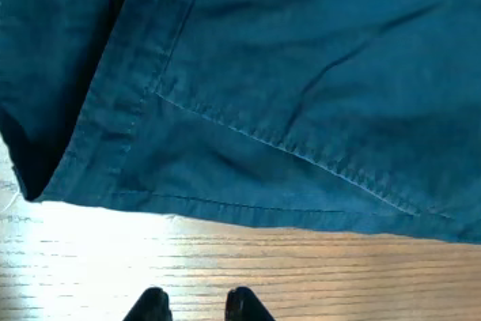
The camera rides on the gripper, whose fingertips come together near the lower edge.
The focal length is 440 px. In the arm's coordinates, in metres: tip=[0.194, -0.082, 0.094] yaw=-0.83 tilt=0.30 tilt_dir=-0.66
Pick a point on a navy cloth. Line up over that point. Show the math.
Navy cloth: pixel (345, 68)
Where the gripper would land: (130, 153)
Offset right in the image ~ 0.096 m
Offset up in the image ~ 0.028 m
Image right, in the arm's axes = (cos(yaw), sin(yaw)) = (cos(-0.83), sin(-0.83)) = (0.675, -0.738)
Image up, in the arm's axes = (-sin(yaw), cos(yaw)) = (0.738, 0.675)
Move = offset right * image right + offset up * image up = 0.096 * (0.675, -0.738) + 0.028 * (0.738, 0.675) = (0.085, -0.052) m
Target = tip + move = (0.194, -0.082) + (0.085, -0.052) = (0.279, -0.134) m
Distance to move = sqrt(0.085**2 + (-0.052)**2) = 0.100 m
Lined up before the move (within 0.02 m)? 0.100 >= 0.02, so no
